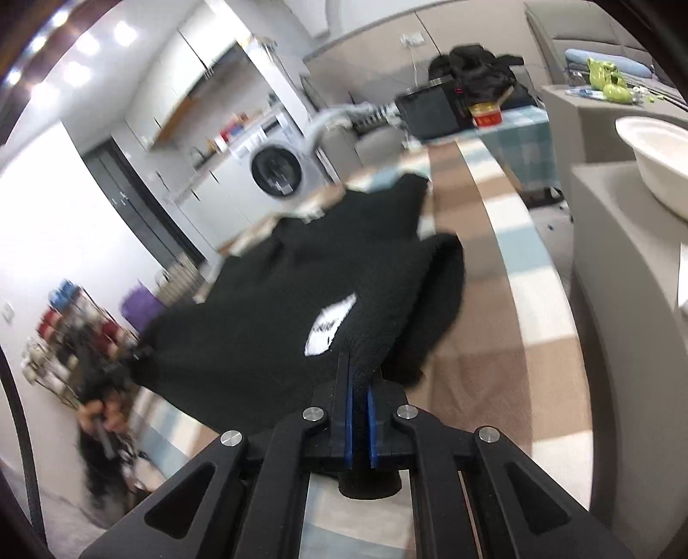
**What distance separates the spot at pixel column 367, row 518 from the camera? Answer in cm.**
12 cm

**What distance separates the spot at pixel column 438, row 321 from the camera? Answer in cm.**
19 cm

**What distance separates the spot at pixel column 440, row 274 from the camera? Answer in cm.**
20 cm

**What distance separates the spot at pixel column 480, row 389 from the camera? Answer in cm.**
15 cm

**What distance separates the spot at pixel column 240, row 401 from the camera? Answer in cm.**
23 cm

